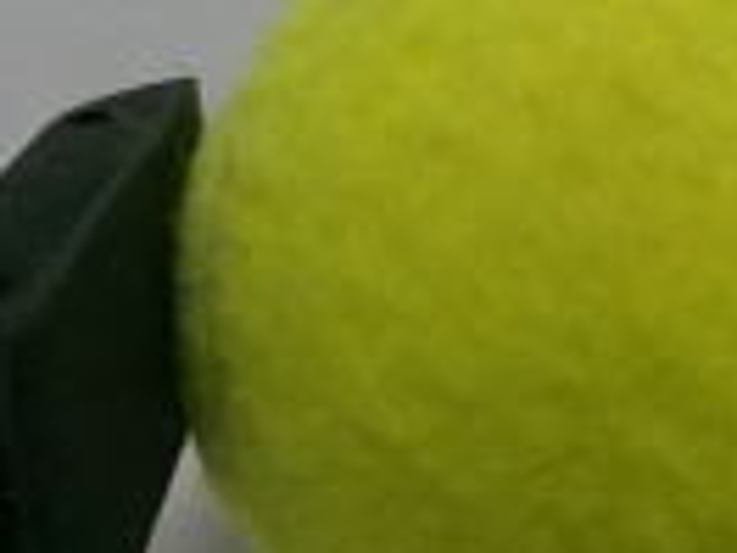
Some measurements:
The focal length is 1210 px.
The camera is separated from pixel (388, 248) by 0.074 m.
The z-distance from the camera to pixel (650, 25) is 0.070 m.
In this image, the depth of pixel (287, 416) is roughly 0.081 m.
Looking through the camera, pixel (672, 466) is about 0.068 m away.
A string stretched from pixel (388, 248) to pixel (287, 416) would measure 0.014 m.
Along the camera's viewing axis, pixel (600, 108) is 0.069 m out.
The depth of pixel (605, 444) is 0.069 m.
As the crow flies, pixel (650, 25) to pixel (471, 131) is 0.012 m.
